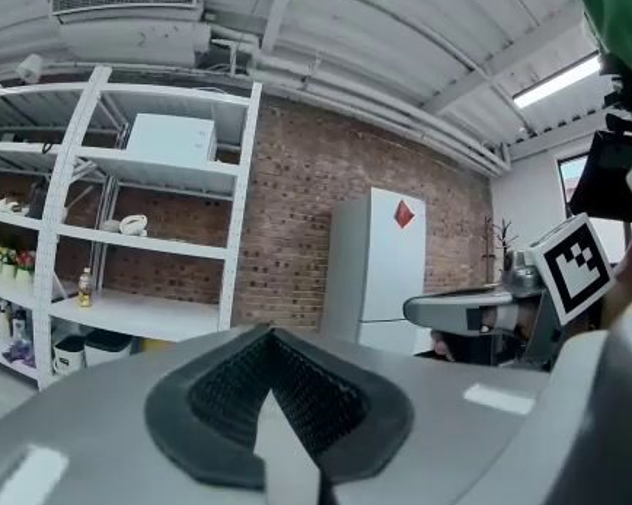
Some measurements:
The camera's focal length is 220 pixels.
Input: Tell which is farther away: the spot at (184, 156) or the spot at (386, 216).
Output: The spot at (386, 216).
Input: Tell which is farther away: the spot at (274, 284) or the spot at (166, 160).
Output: The spot at (274, 284).
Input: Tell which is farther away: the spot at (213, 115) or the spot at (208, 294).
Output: The spot at (208, 294).
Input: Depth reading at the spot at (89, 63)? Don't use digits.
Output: Eighty-one centimetres.
